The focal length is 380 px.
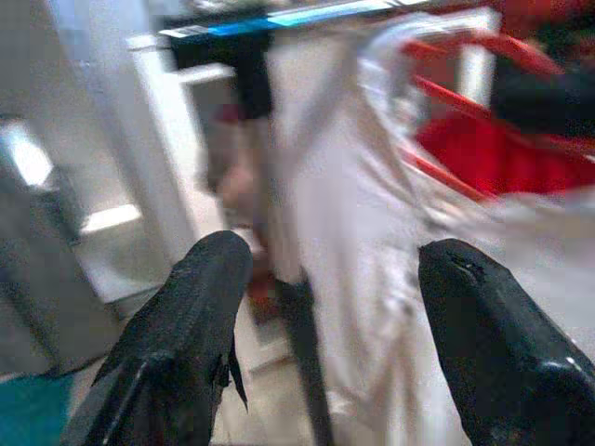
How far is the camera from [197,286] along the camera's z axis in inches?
2.82

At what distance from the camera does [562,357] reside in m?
0.059

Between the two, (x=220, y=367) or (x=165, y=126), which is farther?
(x=165, y=126)

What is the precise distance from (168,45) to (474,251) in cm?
15.8

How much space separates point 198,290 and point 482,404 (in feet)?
0.186

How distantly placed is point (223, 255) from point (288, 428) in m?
0.922

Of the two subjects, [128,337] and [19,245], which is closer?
[128,337]

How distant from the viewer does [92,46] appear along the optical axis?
2.892 feet

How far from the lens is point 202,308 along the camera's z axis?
0.067 metres

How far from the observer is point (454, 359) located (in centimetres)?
8.0

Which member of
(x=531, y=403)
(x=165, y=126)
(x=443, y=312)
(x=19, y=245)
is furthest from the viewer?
(x=19, y=245)

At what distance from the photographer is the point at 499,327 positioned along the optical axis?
2.54 inches

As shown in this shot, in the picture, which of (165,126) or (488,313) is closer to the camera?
(488,313)

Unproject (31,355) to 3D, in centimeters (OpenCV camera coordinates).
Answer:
(-68.4, 34.4, 96.8)

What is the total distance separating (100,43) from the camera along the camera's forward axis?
0.862 m

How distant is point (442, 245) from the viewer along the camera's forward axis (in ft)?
0.303

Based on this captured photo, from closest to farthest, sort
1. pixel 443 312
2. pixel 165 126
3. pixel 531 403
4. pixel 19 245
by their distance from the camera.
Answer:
pixel 531 403 → pixel 443 312 → pixel 165 126 → pixel 19 245

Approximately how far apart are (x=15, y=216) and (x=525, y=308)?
3.407ft

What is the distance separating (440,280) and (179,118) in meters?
0.627

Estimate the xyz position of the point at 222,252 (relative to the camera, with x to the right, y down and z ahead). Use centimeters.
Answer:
(-1.7, 0.7, 8.7)

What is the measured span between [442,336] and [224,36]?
15.5 cm

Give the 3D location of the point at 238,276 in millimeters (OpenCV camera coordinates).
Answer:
(-15, 14, 95)

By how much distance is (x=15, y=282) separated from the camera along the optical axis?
35.22 inches
